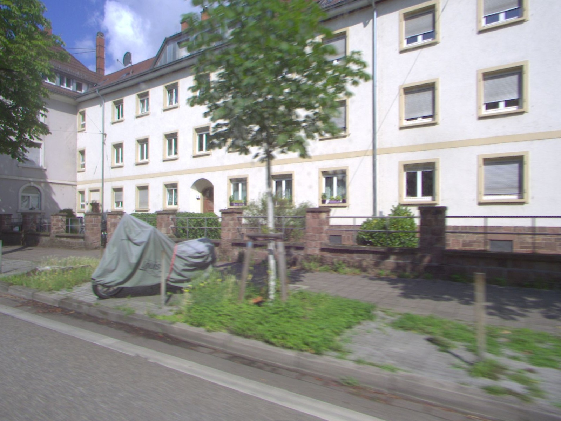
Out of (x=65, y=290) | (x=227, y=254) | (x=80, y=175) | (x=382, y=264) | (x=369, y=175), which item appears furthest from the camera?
(x=80, y=175)

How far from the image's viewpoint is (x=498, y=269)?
22.9ft

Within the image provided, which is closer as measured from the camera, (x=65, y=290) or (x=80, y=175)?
(x=65, y=290)

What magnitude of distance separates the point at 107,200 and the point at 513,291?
24871mm

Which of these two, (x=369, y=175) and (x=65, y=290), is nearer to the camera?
(x=65, y=290)

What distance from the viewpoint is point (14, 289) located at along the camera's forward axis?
23.7 ft

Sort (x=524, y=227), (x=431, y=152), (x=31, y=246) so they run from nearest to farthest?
(x=524, y=227) < (x=431, y=152) < (x=31, y=246)

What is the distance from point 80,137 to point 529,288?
96.8 ft

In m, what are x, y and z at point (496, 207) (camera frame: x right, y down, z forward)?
(7.63, -0.11, 12.15)

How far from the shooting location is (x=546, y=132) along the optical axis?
11421 millimetres

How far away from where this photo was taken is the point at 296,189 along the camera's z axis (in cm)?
1646

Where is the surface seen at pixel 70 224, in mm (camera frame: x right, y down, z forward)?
(-9857, 632, 16200)

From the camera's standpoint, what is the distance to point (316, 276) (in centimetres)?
817

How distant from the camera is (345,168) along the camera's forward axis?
49.7ft

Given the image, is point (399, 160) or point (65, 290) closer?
point (65, 290)

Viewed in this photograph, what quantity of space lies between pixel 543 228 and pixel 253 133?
36.1 ft

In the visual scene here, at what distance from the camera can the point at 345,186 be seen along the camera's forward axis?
15703 mm

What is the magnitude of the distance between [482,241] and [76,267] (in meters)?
12.6

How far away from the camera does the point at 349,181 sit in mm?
15060

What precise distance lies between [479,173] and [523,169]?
4.36 feet

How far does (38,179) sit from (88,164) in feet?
11.1

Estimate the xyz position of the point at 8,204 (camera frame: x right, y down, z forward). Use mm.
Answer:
(-18149, -373, 23010)

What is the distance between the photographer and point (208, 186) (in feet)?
66.4
